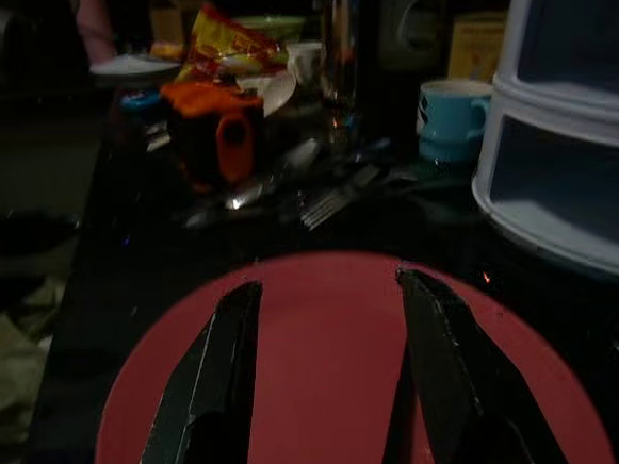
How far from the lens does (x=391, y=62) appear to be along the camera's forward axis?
0.543 metres

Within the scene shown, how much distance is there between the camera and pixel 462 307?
0.088m

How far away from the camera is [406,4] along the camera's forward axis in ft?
1.688

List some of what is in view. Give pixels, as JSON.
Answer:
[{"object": "plate", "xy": [330, 377]}]

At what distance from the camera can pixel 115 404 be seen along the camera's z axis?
0.640 ft

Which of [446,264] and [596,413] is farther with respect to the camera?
[446,264]

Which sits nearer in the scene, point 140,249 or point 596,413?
point 596,413

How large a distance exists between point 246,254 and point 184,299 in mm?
78

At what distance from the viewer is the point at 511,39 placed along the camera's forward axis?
1.043 ft

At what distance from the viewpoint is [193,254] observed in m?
0.327

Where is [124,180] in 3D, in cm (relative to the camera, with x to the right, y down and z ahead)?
(-19.3, -5.4, 44.1)

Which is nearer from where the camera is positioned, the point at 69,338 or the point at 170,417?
the point at 170,417

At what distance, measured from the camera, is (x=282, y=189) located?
1.368 feet

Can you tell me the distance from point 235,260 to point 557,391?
0.213 meters

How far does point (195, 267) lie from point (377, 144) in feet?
1.028

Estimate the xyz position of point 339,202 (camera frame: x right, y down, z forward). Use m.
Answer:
(0.028, -0.028, 0.395)

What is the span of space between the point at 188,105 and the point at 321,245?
20.0 cm

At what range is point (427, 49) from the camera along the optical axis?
54.0cm
